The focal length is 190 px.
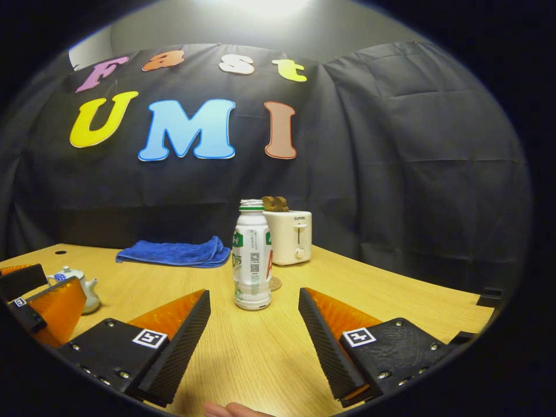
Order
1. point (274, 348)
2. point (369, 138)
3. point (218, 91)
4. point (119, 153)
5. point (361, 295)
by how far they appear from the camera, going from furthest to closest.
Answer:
point (369, 138) → point (218, 91) → point (119, 153) → point (361, 295) → point (274, 348)

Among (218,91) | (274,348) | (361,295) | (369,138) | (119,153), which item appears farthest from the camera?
(369,138)

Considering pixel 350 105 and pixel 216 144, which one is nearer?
pixel 216 144

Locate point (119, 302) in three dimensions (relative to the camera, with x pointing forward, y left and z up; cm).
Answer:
(19.6, 27.8, -19.2)

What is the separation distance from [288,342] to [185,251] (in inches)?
16.89

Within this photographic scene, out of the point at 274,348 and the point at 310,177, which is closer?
the point at 274,348

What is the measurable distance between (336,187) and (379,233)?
30.0 centimetres

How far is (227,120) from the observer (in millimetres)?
623

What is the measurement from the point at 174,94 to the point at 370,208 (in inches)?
39.29

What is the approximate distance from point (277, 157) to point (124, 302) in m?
0.716

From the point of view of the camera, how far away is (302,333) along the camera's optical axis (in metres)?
0.205

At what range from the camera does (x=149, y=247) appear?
1.585ft

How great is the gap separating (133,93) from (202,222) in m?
0.733

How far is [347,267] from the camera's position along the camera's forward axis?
479mm

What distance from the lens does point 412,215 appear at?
0.601 metres

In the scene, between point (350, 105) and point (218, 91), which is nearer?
point (218, 91)

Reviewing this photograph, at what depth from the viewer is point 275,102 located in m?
0.707

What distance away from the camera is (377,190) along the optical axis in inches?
28.50

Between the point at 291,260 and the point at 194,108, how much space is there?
2.320ft

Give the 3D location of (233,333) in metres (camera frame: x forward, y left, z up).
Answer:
(0.197, 0.056, -0.198)

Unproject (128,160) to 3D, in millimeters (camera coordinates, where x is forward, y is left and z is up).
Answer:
(486, 532, 208)

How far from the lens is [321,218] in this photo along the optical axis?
2.601ft

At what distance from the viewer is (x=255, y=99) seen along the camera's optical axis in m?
0.667
